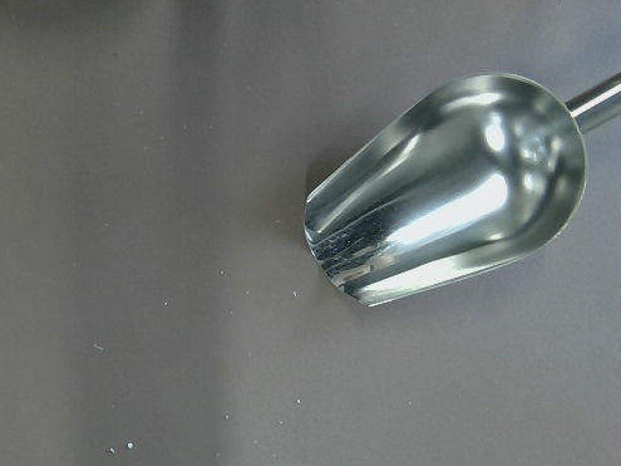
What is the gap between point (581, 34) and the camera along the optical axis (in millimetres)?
334

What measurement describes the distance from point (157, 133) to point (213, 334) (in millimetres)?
120

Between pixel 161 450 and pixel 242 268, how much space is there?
0.117 m

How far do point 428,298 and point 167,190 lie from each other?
0.533 ft

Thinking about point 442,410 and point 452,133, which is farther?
point 442,410

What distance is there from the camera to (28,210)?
1.081 feet

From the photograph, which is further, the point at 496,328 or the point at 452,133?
the point at 496,328

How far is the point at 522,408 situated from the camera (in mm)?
339

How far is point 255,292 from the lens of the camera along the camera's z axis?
0.334 m

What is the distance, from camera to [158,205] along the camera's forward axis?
0.331 meters

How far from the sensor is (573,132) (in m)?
0.289

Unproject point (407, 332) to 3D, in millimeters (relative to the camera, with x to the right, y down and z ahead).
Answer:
(56, 57, 336)

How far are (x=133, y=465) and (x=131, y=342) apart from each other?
0.073m

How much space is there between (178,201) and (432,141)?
0.145 meters

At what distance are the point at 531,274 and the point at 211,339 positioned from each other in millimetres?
188

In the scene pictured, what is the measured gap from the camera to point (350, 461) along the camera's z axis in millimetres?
337

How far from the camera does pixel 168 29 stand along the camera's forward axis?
32.9 cm

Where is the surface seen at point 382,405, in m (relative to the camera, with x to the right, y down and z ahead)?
(0.042, 0.100, 0.337)

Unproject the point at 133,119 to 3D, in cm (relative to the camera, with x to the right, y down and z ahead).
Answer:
(-10.1, -6.4, 33.0)

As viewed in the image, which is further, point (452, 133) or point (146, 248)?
point (146, 248)

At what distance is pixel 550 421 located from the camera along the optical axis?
33.9 centimetres
